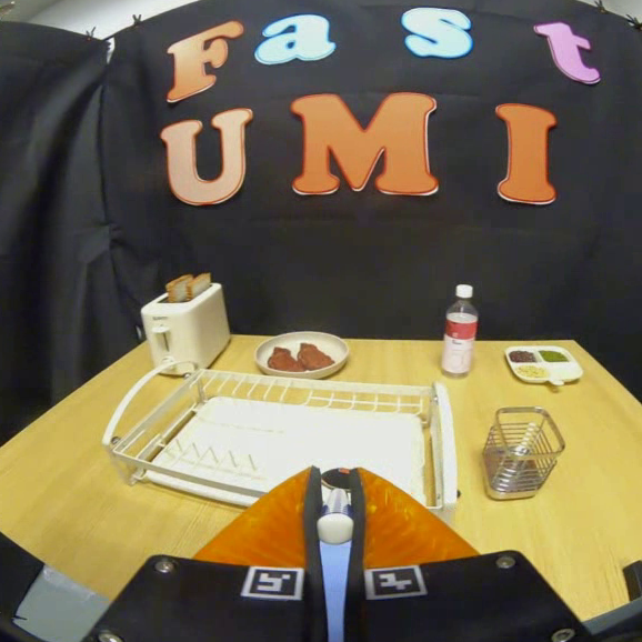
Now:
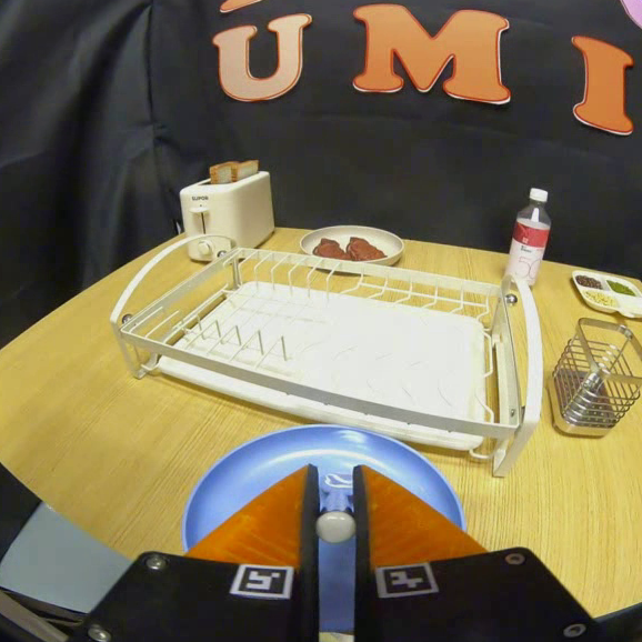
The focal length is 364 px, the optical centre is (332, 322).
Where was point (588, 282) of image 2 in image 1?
[520, 357]
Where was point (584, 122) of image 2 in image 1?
[508, 199]
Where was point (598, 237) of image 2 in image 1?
[528, 310]
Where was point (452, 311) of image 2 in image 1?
[393, 411]
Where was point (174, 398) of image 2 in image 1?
[166, 501]
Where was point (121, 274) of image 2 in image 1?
[94, 387]
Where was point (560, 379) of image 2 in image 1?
[489, 455]
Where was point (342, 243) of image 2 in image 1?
[293, 351]
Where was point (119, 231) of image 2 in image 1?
[83, 337]
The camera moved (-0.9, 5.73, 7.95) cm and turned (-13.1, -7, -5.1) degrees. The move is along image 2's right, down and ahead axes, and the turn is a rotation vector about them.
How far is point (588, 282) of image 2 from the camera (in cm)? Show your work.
In image 1: (520, 357)
Lens distortion: too large to triangulate
Depth ~ 55.7 cm
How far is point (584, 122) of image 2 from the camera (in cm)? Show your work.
In image 1: (508, 199)
Lens distortion: too large to triangulate
Depth ~ 52.5 cm
